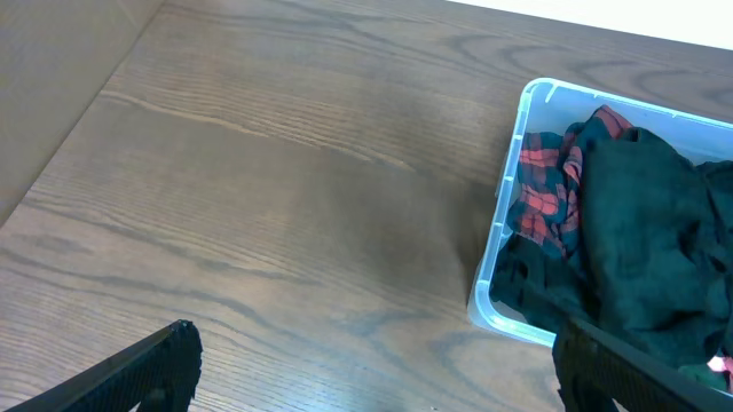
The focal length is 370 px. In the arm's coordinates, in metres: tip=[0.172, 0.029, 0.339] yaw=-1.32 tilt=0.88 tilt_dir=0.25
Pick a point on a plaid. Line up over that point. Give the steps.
Plaid: pixel (543, 219)
Where the gripper would land: (367, 365)
Error right in the picture ~ 0.178 m
Error up in the picture ~ 0.136 m
Picture right, in the arm's axes = (cos(yaw), sin(yaw)) = (cos(-1.32), sin(-1.32)) = (0.248, -0.969)
Picture up, in the arm's axes = (-sin(yaw), cos(yaw)) = (0.969, 0.248)
Move = error right * picture right + error up * picture up = 0.178 * (0.248, -0.969) + 0.136 * (0.969, 0.248) = (0.176, -0.139) m
Target = tip + move = (0.172, 0.029) + (0.176, -0.139) = (0.348, -0.110) m
Length of the move = sqrt(0.176**2 + (-0.139)**2) = 0.224 m
Lined up to begin with (within 0.02 m)? 0.224 >= 0.02, so no
